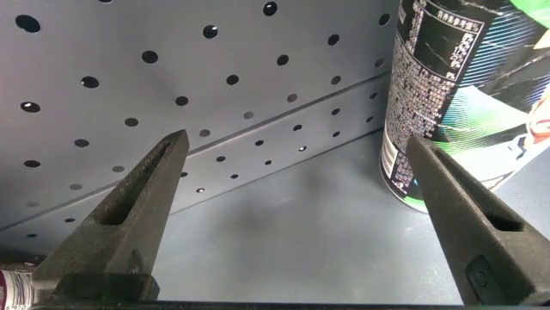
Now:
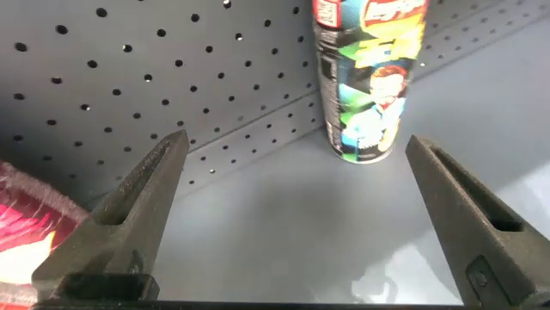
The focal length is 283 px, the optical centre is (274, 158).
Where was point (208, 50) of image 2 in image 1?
out of view
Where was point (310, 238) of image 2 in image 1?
out of view
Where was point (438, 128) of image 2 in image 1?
out of view
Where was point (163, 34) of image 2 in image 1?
out of view
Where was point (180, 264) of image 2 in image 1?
out of view
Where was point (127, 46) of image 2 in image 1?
out of view
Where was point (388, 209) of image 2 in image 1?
hidden
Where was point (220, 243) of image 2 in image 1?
out of view
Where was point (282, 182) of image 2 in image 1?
[310, 218]
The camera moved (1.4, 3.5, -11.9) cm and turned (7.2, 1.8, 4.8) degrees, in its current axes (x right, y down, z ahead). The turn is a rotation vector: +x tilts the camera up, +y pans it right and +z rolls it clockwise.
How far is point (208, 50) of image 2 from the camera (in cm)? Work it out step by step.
Match in image 1: out of view, so can't triangulate
Depth by eye ≈ 21.6 cm
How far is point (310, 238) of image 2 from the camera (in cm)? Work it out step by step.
Match in image 1: out of view, so can't triangulate
Depth by eye ≈ 25.3 cm
